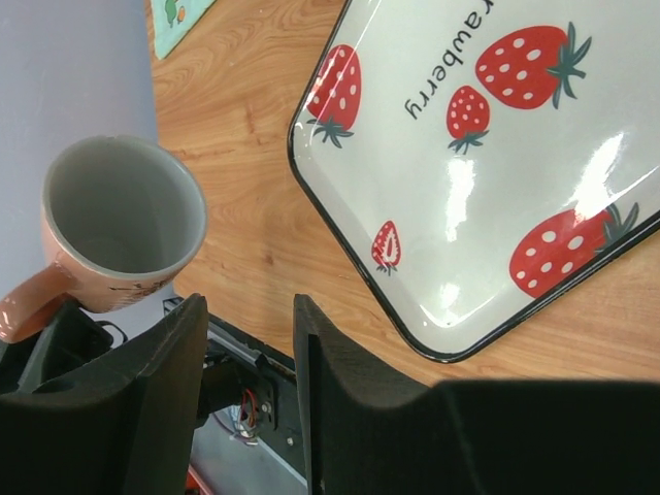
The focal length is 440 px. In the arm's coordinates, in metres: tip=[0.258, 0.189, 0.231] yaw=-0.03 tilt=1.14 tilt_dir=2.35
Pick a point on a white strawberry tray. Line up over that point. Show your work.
White strawberry tray: at (500, 129)
Where the gripper would land: (557, 242)
Error right in the picture ~ -0.040 m
Error up in the picture ~ 0.068 m
Picture right, in the arm's axes = (cos(yaw), sin(yaw)) = (cos(-0.03), sin(-0.03)) = (1.000, -0.030)
Picture up, in the arm's axes = (-sin(yaw), cos(yaw)) = (0.030, 1.000)
Move = error right * picture right + error up * picture up = -0.040 * (1.000, -0.030) + 0.068 * (0.030, 1.000) = (-0.038, 0.069) m
New position = tip + move = (0.258, 0.189) + (-0.038, 0.069) = (0.220, 0.258) m
Distance to move = sqrt((-0.038)**2 + 0.069**2) = 0.079 m
Lined up already (within 0.02 m)? 0.079 >= 0.02, so no
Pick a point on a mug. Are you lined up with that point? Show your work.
Mug: at (124, 206)
Where the gripper would land: (557, 242)
Error right in the picture ~ -0.137 m
Error up in the picture ~ 0.021 m
Picture right, in the arm's axes = (cos(yaw), sin(yaw)) = (cos(-0.03), sin(-0.03)) = (1.000, -0.030)
Picture up, in the arm's axes = (-sin(yaw), cos(yaw)) = (0.030, 1.000)
Move = error right * picture right + error up * picture up = -0.137 * (1.000, -0.030) + 0.021 * (0.030, 1.000) = (-0.136, 0.025) m
New position = tip + move = (0.258, 0.189) + (-0.136, 0.025) = (0.122, 0.214) m
Distance to move = sqrt((-0.136)**2 + 0.025**2) = 0.138 m
Lined up (within 0.02 m)? 0.138 >= 0.02, so no
